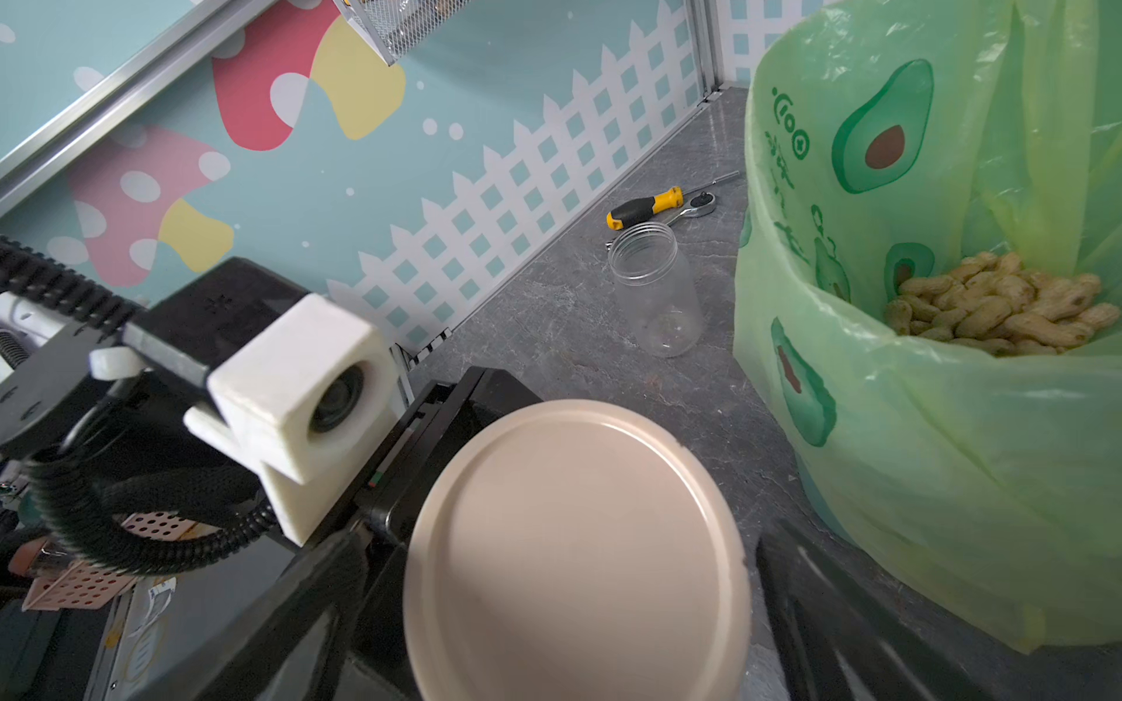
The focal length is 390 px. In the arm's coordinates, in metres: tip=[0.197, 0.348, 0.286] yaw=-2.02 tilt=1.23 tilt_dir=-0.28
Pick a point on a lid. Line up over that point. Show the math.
Lid: at (577, 547)
Going straight down, the gripper lands at: (558, 566)
Offset right in the image ≈ 0.005 m
Offset up in the image ≈ 0.004 m
Image right, in the arm's axes = (cos(yaw), sin(yaw)) = (cos(-2.02), sin(-2.02)) = (-0.434, -0.901)
Image up, in the arm's axes = (-sin(yaw), cos(yaw)) = (0.901, -0.434)
Move = offset right * image right + offset up * image up = 0.005 * (-0.434, -0.901) + 0.004 * (0.901, -0.434) = (0.001, -0.006) m
Goal = tip + move = (0.197, 0.348) + (0.001, -0.006) = (0.198, 0.342) m
Distance to move = sqrt(0.001^2 + (-0.006)^2) = 0.006 m
Lined up already (within 0.02 m)? 0.006 < 0.02, so yes
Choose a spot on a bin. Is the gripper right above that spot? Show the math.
Bin: at (935, 468)
Going straight down, the gripper lands at: (558, 566)
Offset right in the image ≈ 0.103 m
Offset up in the image ≈ 0.028 m
Image right, in the arm's axes = (cos(yaw), sin(yaw)) = (cos(-2.02), sin(-2.02)) = (-0.434, -0.901)
Image up, in the arm's axes = (-sin(yaw), cos(yaw)) = (0.901, -0.434)
Move = offset right * image right + offset up * image up = 0.103 * (-0.434, -0.901) + 0.028 * (0.901, -0.434) = (-0.019, -0.105) m
Goal = tip + move = (0.197, 0.348) + (-0.019, -0.105) = (0.178, 0.243) m
Distance to move = sqrt((-0.019)^2 + (-0.105)^2) = 0.107 m
Lined up (within 0.02 m)? 0.107 >= 0.02, so no
